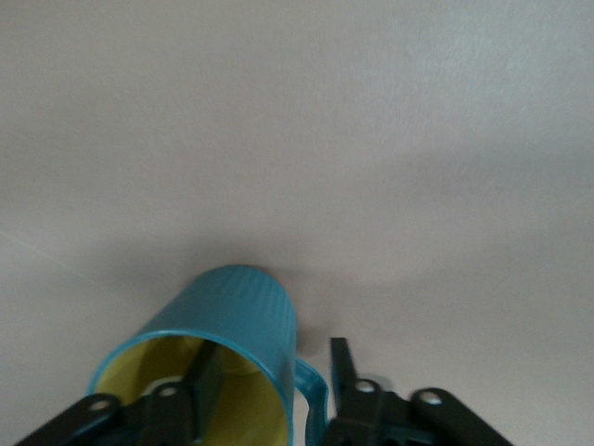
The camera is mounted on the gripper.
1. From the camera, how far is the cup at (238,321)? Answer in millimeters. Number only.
144
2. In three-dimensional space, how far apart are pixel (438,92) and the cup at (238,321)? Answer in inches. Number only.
5.9
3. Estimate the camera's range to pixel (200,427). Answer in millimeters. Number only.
121
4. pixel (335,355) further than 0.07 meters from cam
yes
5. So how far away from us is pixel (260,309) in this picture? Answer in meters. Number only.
0.161
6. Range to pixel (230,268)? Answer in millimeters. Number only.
196
